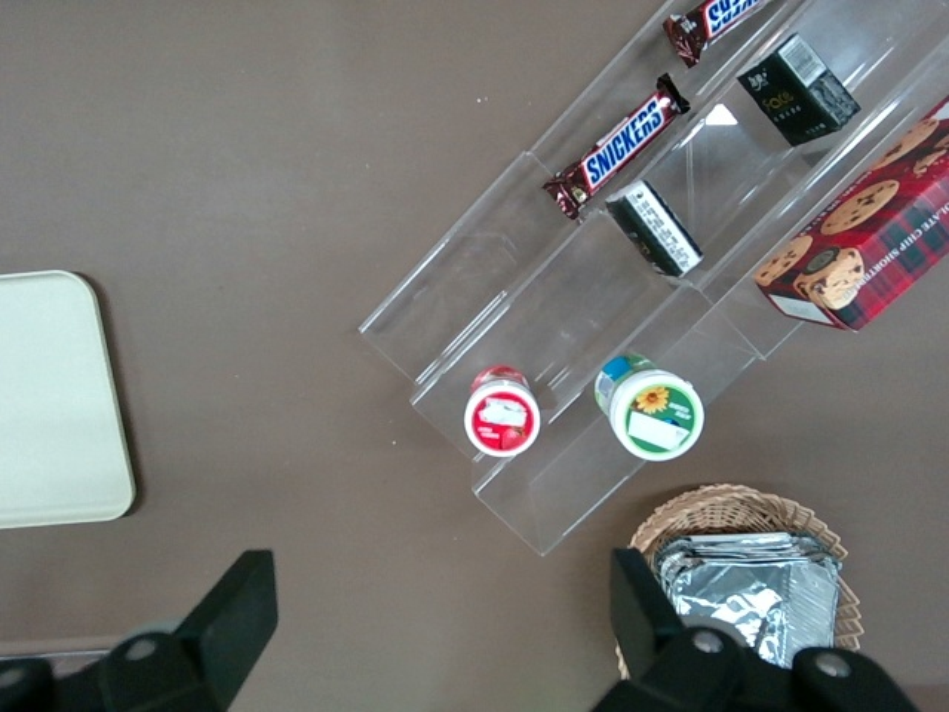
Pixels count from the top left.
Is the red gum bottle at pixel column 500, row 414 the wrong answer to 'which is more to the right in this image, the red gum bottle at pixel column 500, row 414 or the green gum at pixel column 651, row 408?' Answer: yes
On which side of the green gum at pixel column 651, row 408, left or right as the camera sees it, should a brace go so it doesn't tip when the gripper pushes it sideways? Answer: right
